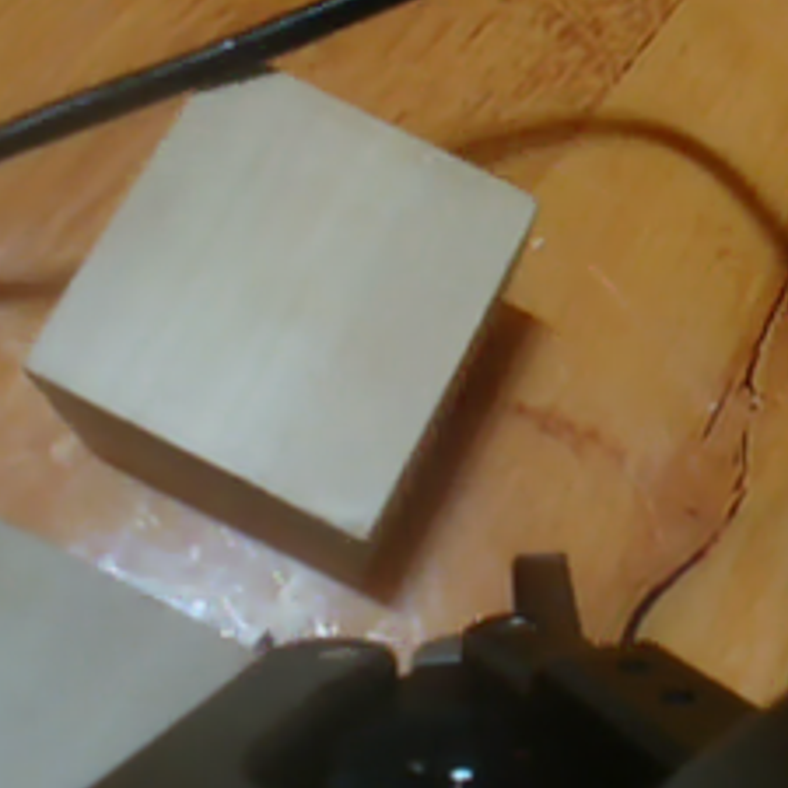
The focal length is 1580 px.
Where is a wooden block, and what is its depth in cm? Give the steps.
Pixel: (278, 299)
Edges: (109, 224), (453, 396)
Size in the image = √((453 - 109)² + (396 - 224)²) = 385 px
True size ≈ 4.9 cm
Depth = focal length · true size / size in the image = 1580 · 4.9 / 385 = 20.1 cm
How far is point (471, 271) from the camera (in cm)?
20.3
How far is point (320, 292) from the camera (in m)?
0.200
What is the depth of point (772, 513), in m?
0.245
